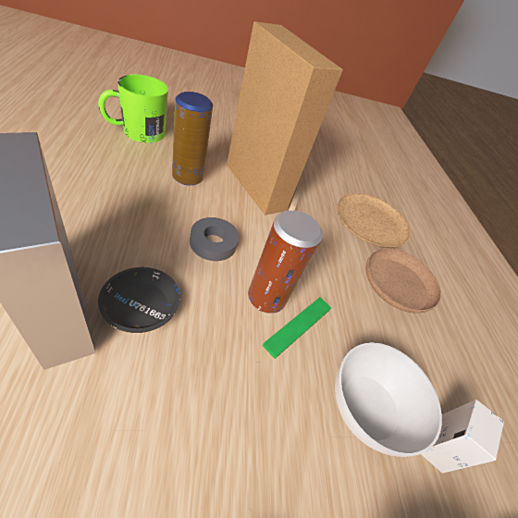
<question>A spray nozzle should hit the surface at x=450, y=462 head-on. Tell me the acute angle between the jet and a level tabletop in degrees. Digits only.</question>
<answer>0</answer>
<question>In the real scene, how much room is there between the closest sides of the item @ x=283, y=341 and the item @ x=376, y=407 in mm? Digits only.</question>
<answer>61</answer>
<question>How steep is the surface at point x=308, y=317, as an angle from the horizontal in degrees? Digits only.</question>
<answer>0</answer>
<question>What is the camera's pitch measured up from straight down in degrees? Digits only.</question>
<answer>43</answer>
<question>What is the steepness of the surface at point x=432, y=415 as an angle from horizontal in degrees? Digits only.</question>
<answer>79</answer>
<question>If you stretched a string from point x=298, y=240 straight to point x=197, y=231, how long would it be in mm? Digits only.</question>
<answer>184</answer>
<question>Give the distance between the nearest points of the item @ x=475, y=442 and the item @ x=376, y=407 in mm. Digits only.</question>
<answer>10</answer>
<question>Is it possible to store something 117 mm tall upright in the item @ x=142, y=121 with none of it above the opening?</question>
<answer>nope</answer>
